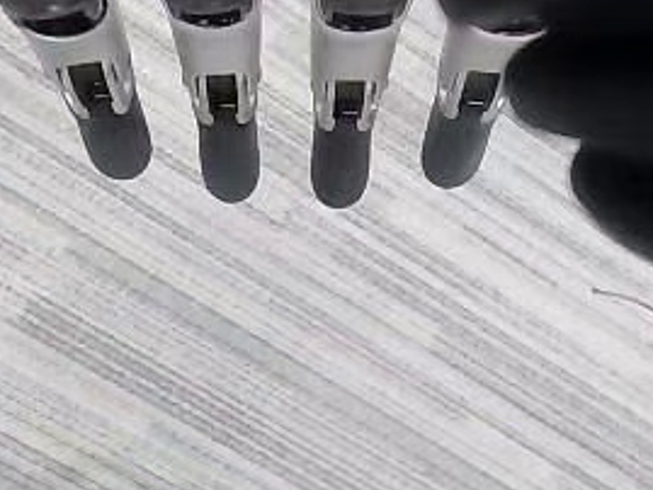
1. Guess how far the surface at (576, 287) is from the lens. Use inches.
28 in
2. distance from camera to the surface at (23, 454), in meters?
0.52 m
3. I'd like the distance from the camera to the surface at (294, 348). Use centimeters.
61 cm
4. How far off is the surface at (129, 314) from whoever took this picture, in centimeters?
58 cm
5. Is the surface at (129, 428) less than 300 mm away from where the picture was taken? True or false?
False
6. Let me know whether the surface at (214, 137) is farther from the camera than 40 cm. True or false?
False
